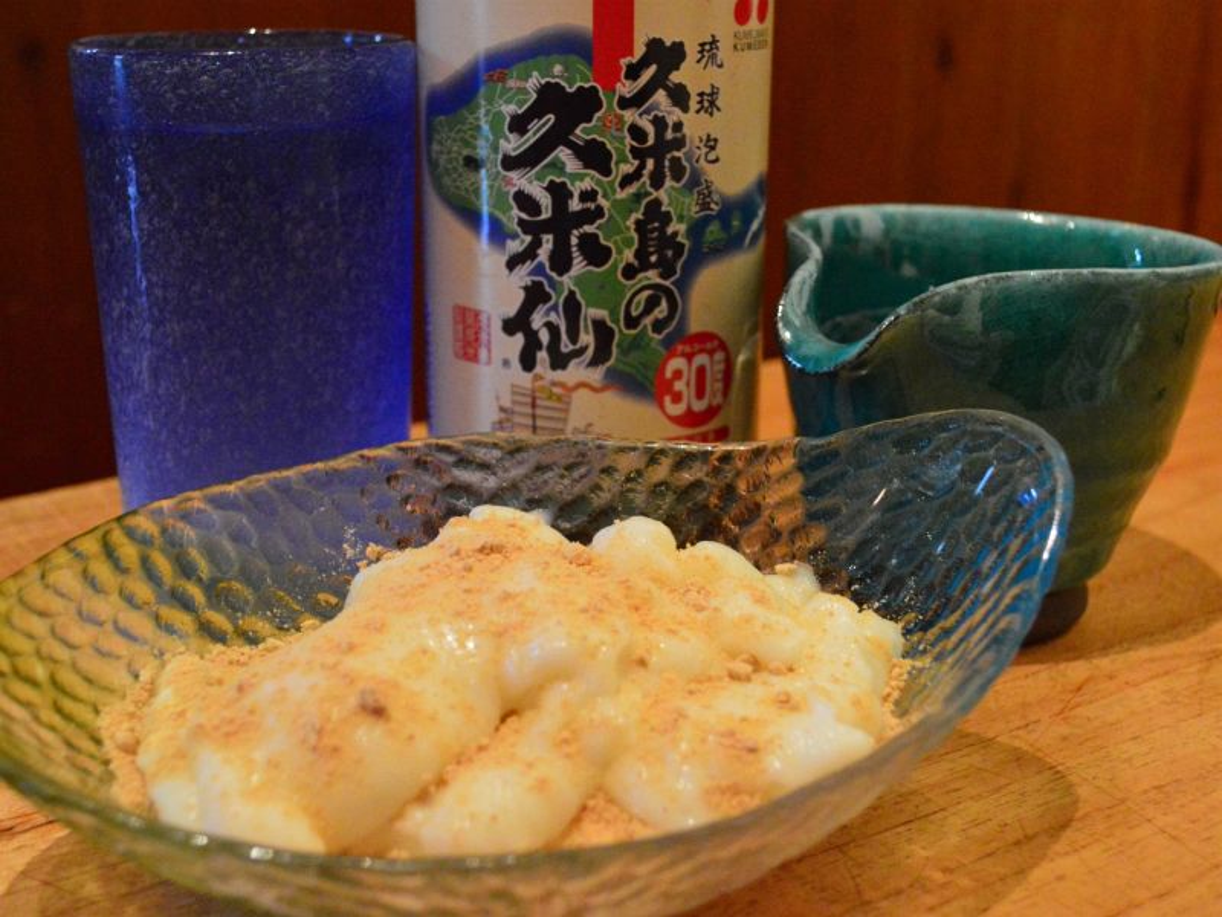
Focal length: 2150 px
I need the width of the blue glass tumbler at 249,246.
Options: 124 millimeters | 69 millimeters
69 millimeters
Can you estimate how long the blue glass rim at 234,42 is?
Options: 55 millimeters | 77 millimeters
77 millimeters
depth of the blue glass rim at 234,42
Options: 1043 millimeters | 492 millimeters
492 millimeters
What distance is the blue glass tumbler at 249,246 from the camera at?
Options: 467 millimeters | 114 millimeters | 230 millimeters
467 millimeters
